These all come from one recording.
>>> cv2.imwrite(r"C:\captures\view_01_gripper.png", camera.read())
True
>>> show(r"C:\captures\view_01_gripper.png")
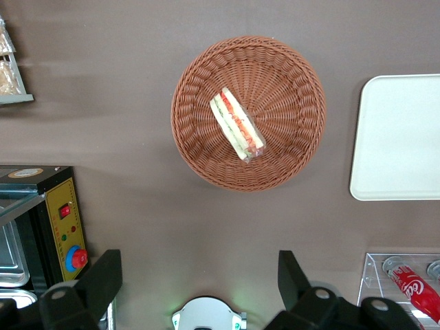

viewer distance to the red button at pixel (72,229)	60.8 cm
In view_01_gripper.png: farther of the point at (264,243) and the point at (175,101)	the point at (264,243)
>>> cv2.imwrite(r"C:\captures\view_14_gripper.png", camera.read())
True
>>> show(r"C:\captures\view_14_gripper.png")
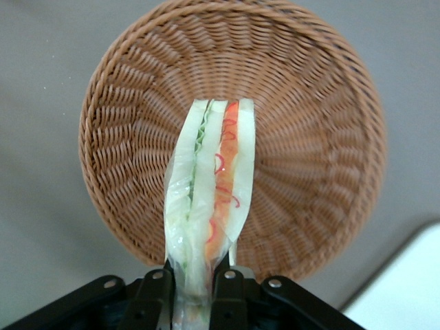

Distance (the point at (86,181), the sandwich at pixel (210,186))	19.3 cm
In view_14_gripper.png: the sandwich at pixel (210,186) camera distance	14.4 cm
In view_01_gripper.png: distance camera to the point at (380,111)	54.0 cm
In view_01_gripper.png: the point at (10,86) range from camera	53.4 cm
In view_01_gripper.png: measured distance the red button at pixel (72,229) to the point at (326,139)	59.9 cm
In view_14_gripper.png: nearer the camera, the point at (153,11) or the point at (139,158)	the point at (153,11)
